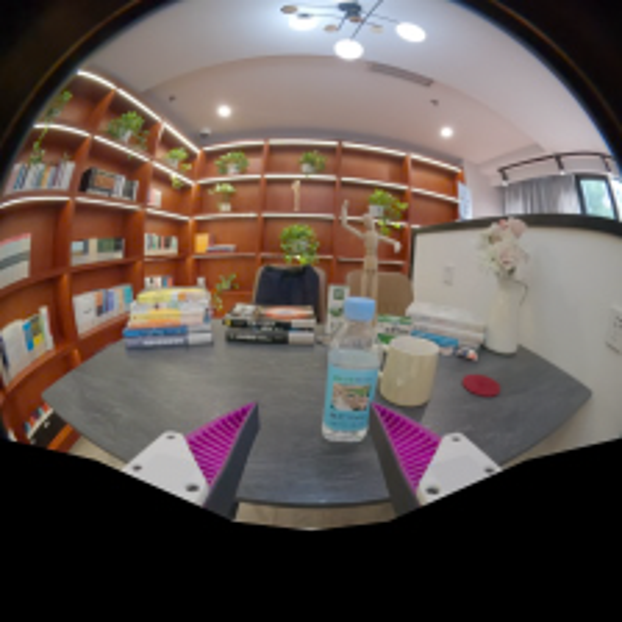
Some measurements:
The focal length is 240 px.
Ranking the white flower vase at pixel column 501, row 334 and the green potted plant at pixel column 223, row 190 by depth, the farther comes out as the green potted plant.
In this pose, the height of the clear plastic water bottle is 6 inches.
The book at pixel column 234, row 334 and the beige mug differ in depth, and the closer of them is the beige mug.
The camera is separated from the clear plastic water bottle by 9 inches.
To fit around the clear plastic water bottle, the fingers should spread 2 inches.
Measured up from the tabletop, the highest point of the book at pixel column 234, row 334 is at 1 inch.
